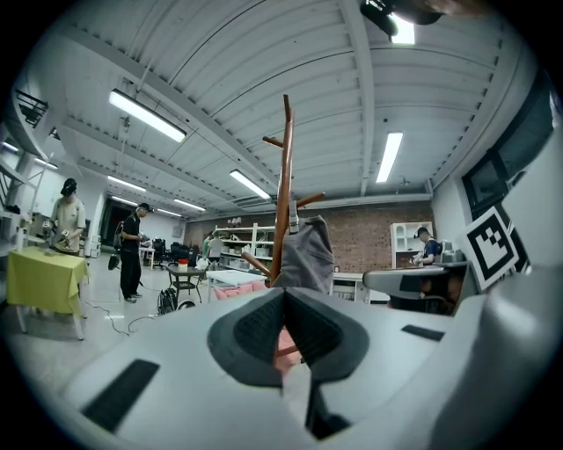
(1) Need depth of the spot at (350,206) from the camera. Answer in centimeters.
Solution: 317.1 cm
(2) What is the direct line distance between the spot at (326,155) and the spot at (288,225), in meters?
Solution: 2.203 m
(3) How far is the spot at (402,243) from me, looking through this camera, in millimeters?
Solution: 2233 mm
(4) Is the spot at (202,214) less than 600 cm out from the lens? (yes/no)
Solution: Yes
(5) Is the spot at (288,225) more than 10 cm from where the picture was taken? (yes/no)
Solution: Yes
